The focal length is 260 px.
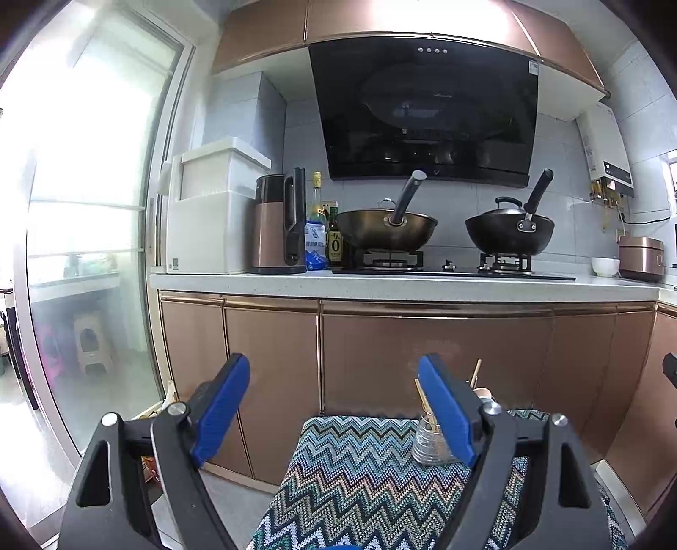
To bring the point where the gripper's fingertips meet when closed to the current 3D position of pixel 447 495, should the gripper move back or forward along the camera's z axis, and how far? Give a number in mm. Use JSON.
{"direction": "forward", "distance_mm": 168}

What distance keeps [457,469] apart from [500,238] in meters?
0.616

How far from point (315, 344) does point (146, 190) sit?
0.868 meters

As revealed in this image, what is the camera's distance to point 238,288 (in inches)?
23.46

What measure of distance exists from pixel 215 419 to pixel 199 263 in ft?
2.095

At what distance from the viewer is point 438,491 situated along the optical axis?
31.1 cm

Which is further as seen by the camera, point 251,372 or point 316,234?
point 316,234

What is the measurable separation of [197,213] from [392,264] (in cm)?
58.6

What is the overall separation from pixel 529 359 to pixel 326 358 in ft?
1.622

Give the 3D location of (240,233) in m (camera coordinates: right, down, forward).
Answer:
(-0.246, -0.135, 0.640)

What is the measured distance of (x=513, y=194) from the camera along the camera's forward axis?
0.922 metres

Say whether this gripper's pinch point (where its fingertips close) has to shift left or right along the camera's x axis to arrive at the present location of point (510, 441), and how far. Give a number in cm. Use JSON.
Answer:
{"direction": "right", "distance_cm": 5.3}

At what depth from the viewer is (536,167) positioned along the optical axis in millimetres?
869

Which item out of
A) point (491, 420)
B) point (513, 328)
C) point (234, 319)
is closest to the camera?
point (491, 420)

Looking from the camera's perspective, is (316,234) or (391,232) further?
(316,234)

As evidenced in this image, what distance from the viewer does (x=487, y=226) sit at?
2.151ft

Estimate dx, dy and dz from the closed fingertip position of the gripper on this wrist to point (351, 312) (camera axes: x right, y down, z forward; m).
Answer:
(0.036, 0.023, 0.420)

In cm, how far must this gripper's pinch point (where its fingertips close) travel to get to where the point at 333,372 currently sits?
47.9

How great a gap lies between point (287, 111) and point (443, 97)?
785mm

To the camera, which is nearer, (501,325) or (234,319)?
(501,325)

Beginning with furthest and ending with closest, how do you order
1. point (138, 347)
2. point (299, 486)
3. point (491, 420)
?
point (138, 347), point (299, 486), point (491, 420)

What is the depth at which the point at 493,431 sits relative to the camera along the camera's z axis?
0.060 meters

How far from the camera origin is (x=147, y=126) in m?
0.693

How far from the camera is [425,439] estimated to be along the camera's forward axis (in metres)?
0.382

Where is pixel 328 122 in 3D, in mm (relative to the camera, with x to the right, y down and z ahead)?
(-23, -621, 854)

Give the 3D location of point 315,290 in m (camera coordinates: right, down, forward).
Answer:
(-0.041, 0.012, 0.555)

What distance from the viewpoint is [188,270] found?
0.635 metres
